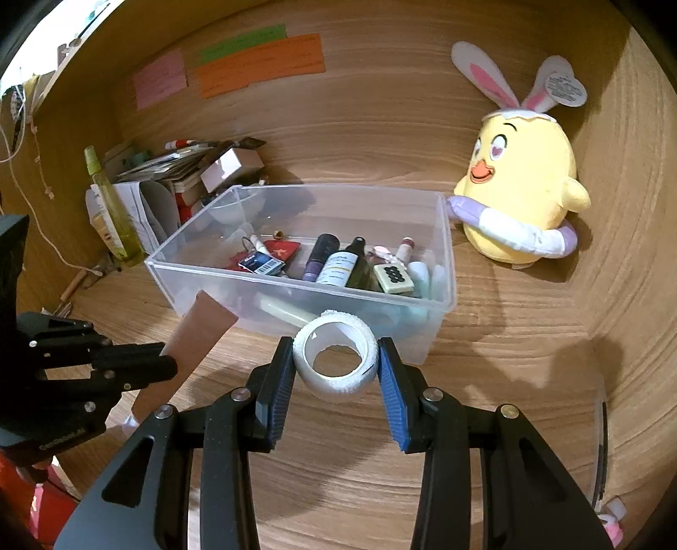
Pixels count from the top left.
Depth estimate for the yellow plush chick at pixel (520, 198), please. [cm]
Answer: 18.4 centimetres from the camera.
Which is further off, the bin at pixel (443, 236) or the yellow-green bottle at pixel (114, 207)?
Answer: The more distant is the yellow-green bottle.
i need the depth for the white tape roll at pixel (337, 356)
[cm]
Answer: I'd estimate 20.3 centimetres.
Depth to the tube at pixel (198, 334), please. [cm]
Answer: Depth: 15.2 centimetres.
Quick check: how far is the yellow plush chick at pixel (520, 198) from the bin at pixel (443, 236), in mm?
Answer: I get 95 millimetres.
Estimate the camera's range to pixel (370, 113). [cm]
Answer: Somewhere near 30.1 centimetres.
